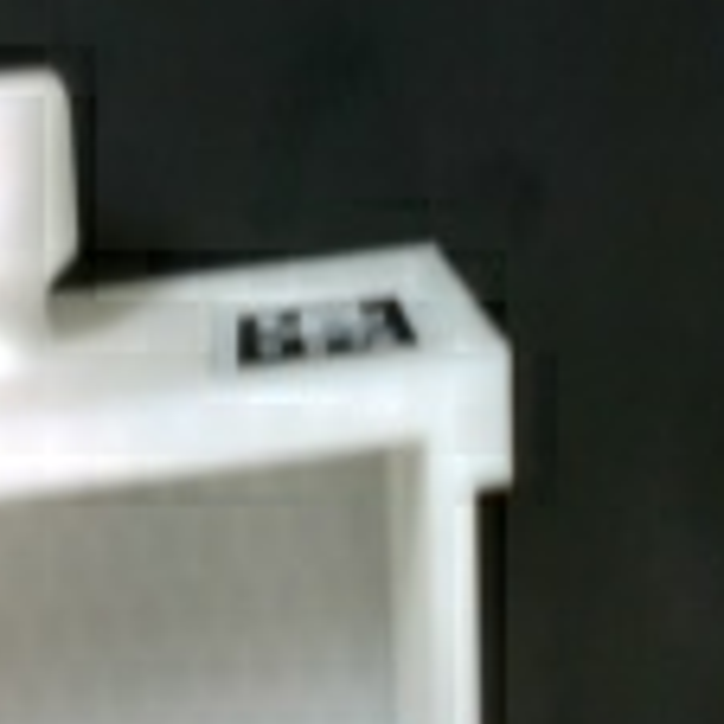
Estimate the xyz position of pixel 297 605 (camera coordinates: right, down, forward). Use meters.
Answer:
(-0.010, 0.021, 0.153)

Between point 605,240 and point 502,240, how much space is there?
0.01 metres

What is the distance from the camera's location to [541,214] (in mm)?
149

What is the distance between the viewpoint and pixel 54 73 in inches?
5.43

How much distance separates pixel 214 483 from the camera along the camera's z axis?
0.489 feet

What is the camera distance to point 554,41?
14.5 cm

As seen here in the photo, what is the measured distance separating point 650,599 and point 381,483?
0.04 metres

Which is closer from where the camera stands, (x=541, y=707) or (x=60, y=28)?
(x=60, y=28)

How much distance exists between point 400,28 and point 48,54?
49mm

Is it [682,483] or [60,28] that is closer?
[60,28]

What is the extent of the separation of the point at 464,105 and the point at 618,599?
1.97 inches

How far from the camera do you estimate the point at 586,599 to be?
15.9 cm

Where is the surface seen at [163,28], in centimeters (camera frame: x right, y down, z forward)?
(-2.8, -2.6, 13.9)

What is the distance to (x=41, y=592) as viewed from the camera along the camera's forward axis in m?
0.15

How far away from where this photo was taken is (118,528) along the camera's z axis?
149 millimetres

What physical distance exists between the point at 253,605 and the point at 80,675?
2.7 centimetres

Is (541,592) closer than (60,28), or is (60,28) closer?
(60,28)

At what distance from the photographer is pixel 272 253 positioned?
0.14m

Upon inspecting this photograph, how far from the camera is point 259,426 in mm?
107

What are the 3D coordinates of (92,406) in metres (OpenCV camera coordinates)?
(-0.029, 0.003, 0.107)

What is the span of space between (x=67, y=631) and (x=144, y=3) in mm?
54
